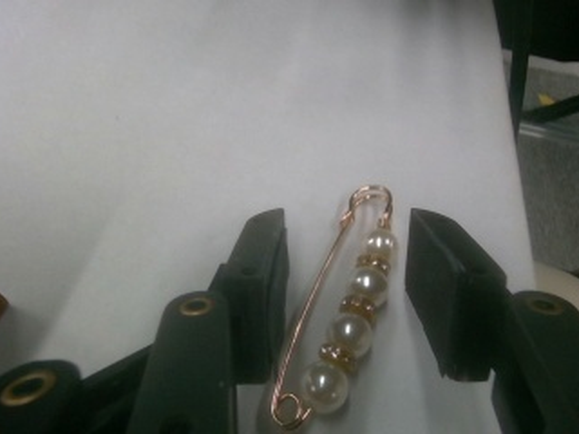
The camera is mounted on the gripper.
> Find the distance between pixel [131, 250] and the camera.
11.6cm
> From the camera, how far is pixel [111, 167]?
13.2cm
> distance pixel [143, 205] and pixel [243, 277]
6.6cm
